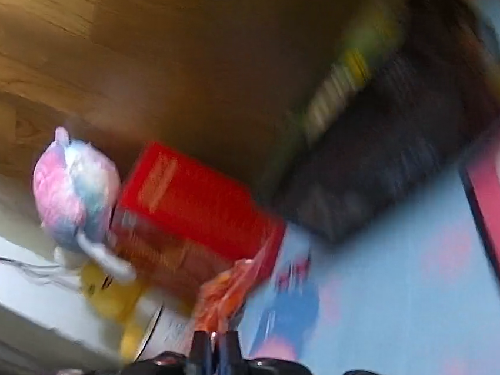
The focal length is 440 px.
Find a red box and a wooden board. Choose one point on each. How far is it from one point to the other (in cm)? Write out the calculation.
Red box: pixel (182, 222), depth ≈ 50.2 cm
Wooden board: pixel (172, 2), depth ≈ 40.0 cm
Difference in the image plane ≈ 22.2 cm
Depth difference = 50.2 - 40.0 = 10.2 cm
Total distance = sqrt(difference in the image plane^2 + depth difference^2) = sqrt(22.2^2 + 10.2^2) = 24.4 cm
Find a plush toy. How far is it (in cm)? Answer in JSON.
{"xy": [77, 182], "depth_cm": 55.0}
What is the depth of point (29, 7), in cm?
45.2
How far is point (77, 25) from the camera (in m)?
0.457
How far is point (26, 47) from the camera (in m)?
0.507
